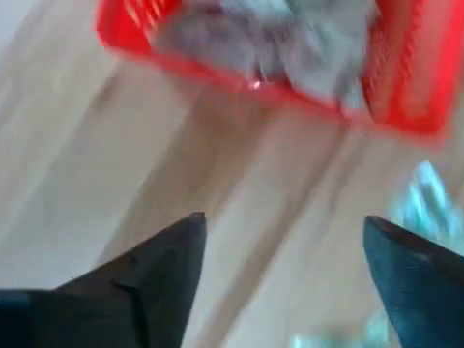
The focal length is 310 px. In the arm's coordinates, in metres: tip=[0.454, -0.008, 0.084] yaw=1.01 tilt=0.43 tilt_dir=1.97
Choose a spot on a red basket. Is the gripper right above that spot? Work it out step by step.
Red basket: pixel (419, 43)
Going straight down, the gripper lands at: (245, 209)
Gap right in the image ≈ 0.083 m
Gap up in the image ≈ 0.089 m
Image right, in the arm's axes = (cos(yaw), sin(yaw)) = (cos(1.01), sin(1.01)) = (0.532, 0.847)
Image up, in the arm's axes = (-sin(yaw), cos(yaw)) = (-0.847, 0.532)
Move = gap right × image right + gap up × image up = 0.083 × (0.532, 0.847) + 0.089 × (-0.847, 0.532) = (-0.031, 0.118) m
Target = tip + move = (0.454, -0.008) + (-0.031, 0.118) = (0.423, 0.110) m
Length of the move = √((-0.031)² + 0.118²) = 0.122 m
Lined up (within 0.02 m)? 0.122 ≥ 0.02, so no
